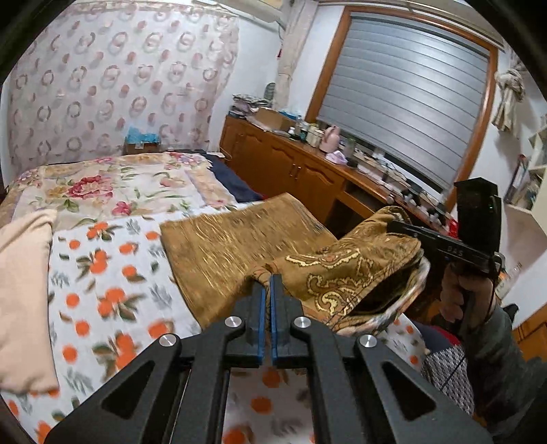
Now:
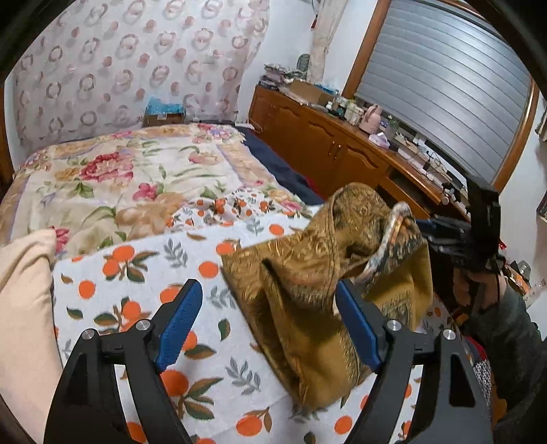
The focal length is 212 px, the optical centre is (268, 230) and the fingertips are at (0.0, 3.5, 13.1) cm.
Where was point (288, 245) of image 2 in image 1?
[205, 221]
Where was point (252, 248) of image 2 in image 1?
[179, 221]
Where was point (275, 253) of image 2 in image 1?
[195, 226]
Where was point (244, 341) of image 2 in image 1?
[166, 275]
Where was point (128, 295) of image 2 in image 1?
[99, 247]
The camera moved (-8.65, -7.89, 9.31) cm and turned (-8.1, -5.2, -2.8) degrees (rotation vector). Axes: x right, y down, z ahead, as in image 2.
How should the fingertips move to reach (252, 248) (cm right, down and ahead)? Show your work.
Same point in image 1: (179, 221)
Lens distortion: small
Without the rotation = (179, 221) rotated by (8.1, 5.2, 2.8) degrees = (201, 188)
Shift in y = 188 - 248 = -60 px
Pixels from centre = 188 - 230 = -42 px
Depth = (focal length * move down - pixels from centre * move ahead) / shift = (212 * (-7.89) - (-42) * 9.31) / (-60) = (-1672.68 - (-391.02)) / (-60) = -1281.66 / (-60) = 21.4 cm
Right of the camera ≈ -1.5 cm
Down from the camera ≈ 1.7 cm
Offset = (right, down, depth) - fingertips = (-1.5, 1.7, 21.4) - (0.0, 3.5, 13.1) = (-1.5, -1.8, 8.3) cm
Is that point where the fingertips would close? no
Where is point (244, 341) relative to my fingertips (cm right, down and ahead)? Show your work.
Same point in image 1: (166, 275)
Lens distortion: large, but it mostly cancels out here
Without the rotation = (166, 275) rotated by (8.1, 5.2, 2.8) degrees = (189, 239)
Shift in y = 239 - 341 = -102 px
Pixels from centre = 239 - 230 = 9 px
Depth = (focal length * move down - pixels from centre * move ahead) / shift = (212 * (-7.89) - 9 * 9.31) / (-102) = (-1672.68 - 83.79) / (-102) = -1756.47 / (-102) = 17.2 cm
Right of the camera ≈ -2.1 cm
Down from the camera ≈ 10.0 cm
Offset = (right, down, depth) - fingertips = (-2.1, 10.0, 17.2) - (0.0, 3.5, 13.1) = (-2.1, 6.5, 4.1) cm
Is that point where the fingertips would close? no
